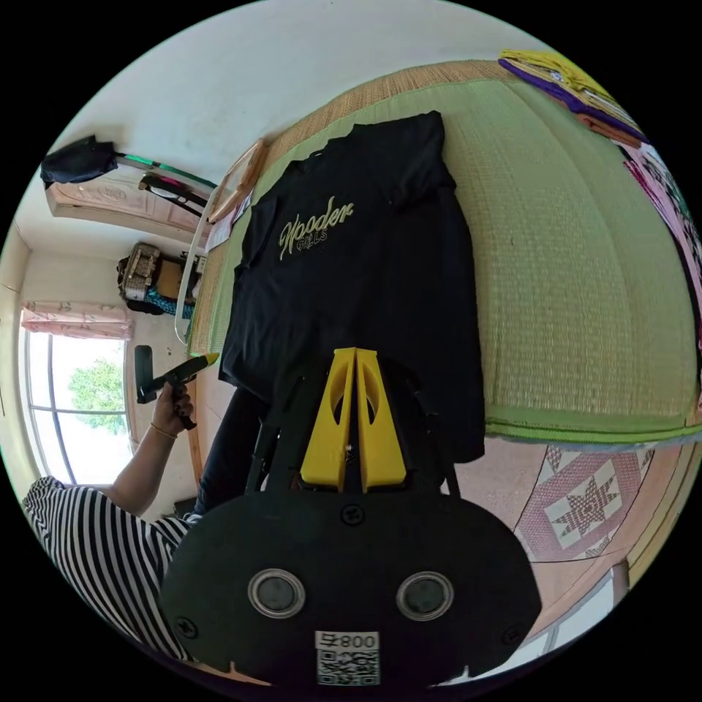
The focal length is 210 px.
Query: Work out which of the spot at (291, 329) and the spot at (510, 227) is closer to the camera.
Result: The spot at (510, 227)
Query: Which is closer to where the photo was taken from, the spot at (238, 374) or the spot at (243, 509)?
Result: The spot at (243, 509)
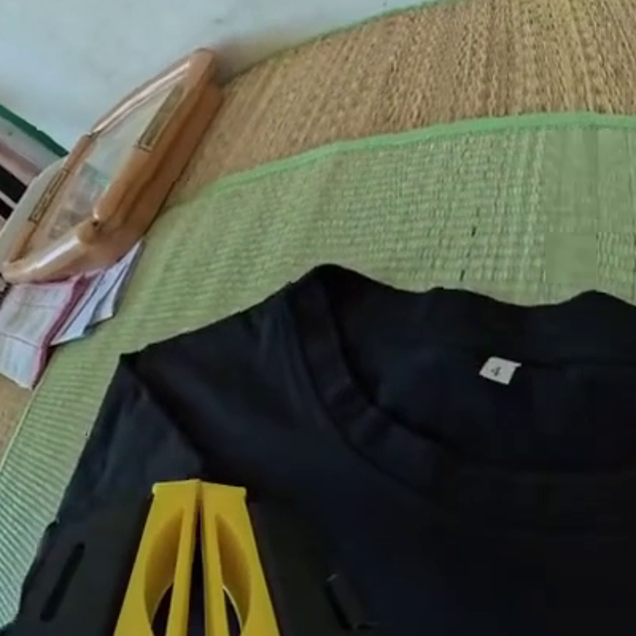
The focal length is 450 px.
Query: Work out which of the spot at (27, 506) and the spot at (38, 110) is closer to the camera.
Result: The spot at (27, 506)
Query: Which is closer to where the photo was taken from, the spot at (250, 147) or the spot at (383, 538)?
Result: The spot at (383, 538)
